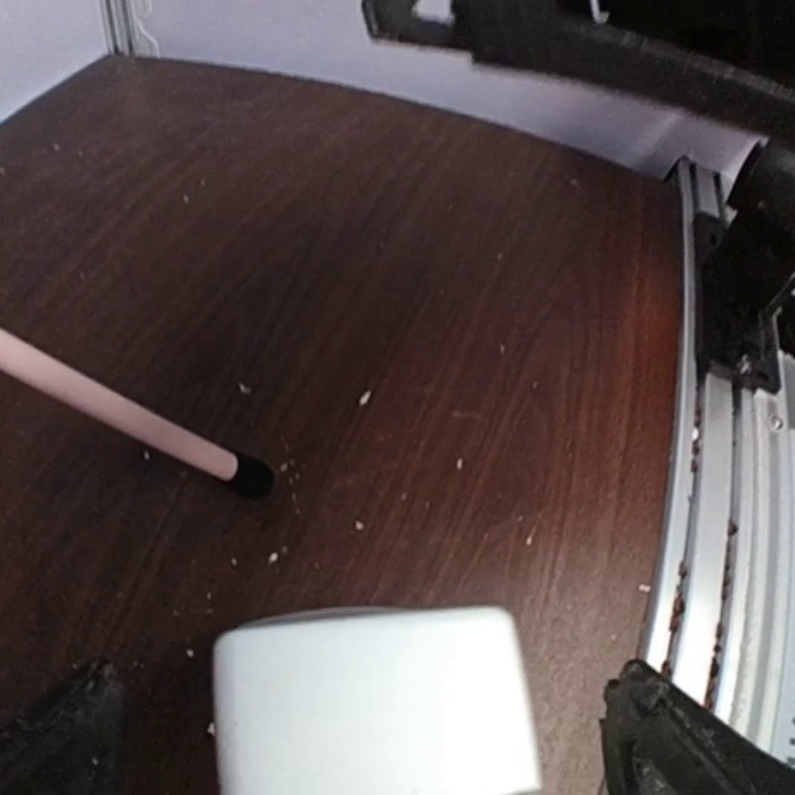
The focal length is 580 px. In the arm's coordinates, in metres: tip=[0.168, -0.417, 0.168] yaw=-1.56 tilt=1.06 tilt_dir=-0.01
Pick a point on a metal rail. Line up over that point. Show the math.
Metal rail: pixel (718, 522)
Where the gripper would land: (349, 745)
Offset right in the image: about 0.209 m
Offset up in the image: about 0.105 m
Image right, in the arm's axes = (cos(yaw), sin(yaw)) = (cos(-1.56), sin(-1.56)) = (0.011, -1.000)
Image up, in the arm's axes = (-sin(yaw), cos(yaw)) = (1.000, 0.011)
Move = offset right * image right + offset up * image up = 0.209 * (0.011, -1.000) + 0.105 * (1.000, 0.011) = (0.107, -0.208) m
Target = tip + move = (0.168, -0.417) + (0.107, -0.208) = (0.275, -0.625) m
Distance to move = sqrt(0.107^2 + (-0.208)^2) = 0.234 m
Lined up to begin with (within 0.02 m)? 0.234 >= 0.02, so no
